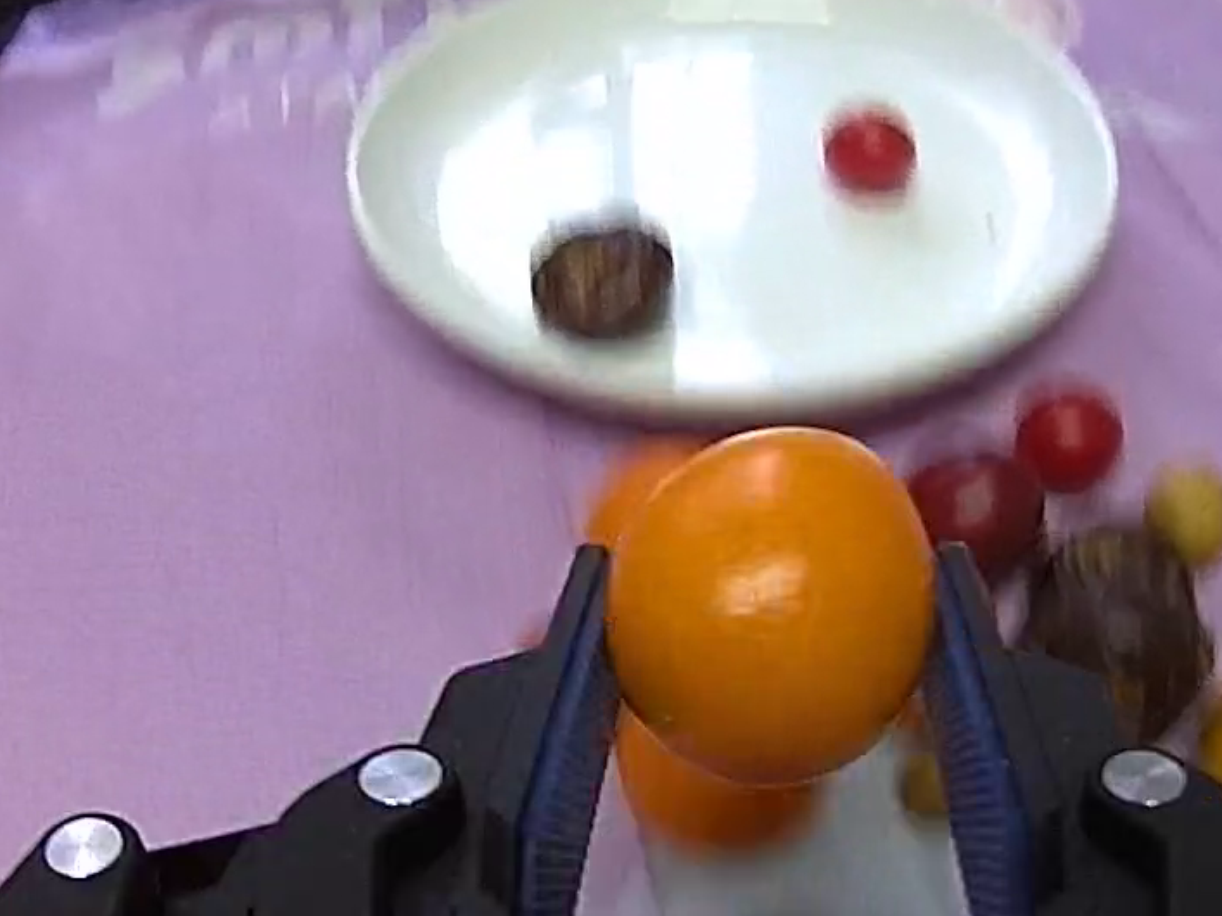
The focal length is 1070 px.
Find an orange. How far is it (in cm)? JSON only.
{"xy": [778, 571], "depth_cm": 9.9}
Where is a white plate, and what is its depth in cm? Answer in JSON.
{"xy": [673, 87], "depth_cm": 40.6}
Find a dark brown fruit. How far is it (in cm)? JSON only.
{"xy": [1113, 595], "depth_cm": 21.9}
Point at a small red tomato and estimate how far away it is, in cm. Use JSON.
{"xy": [1065, 431], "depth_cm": 27.2}
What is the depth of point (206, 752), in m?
0.215
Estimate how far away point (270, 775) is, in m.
0.214
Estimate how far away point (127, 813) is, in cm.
20.1
